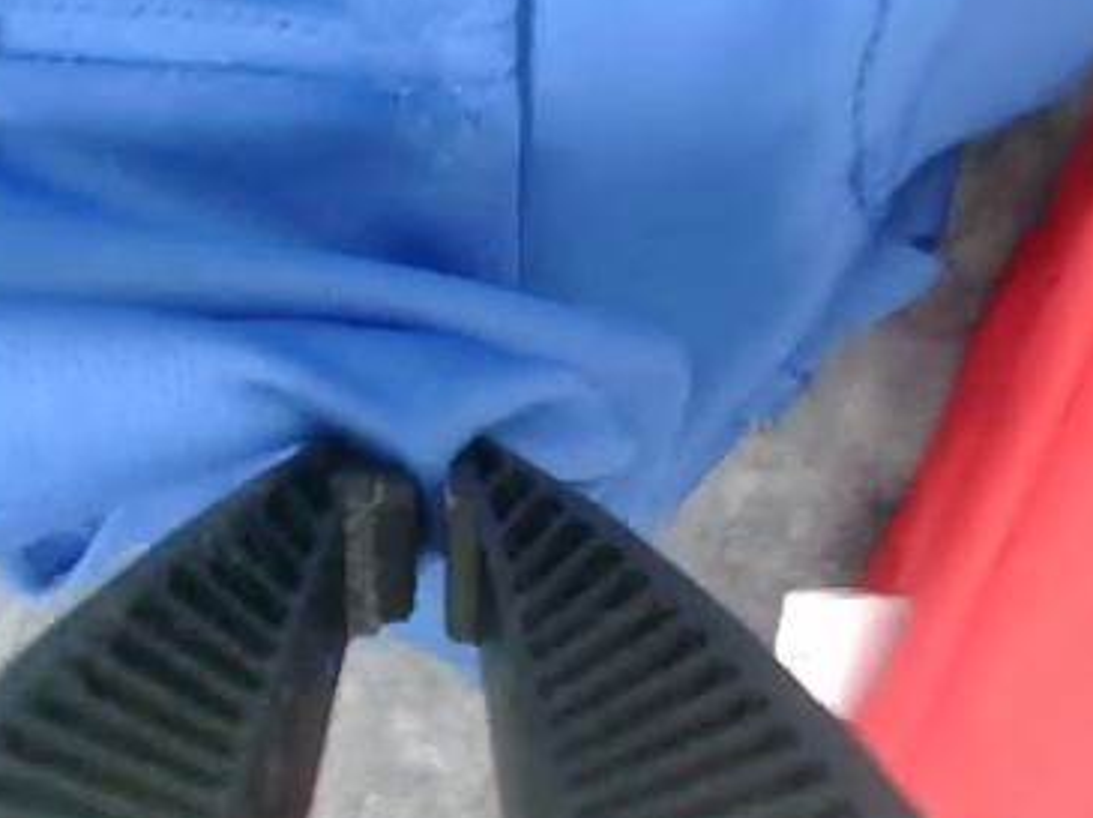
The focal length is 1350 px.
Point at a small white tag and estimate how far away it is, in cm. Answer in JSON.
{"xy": [833, 630], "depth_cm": 16.0}
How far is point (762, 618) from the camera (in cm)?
18.4
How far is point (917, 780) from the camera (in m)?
0.16
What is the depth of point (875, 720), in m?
0.16
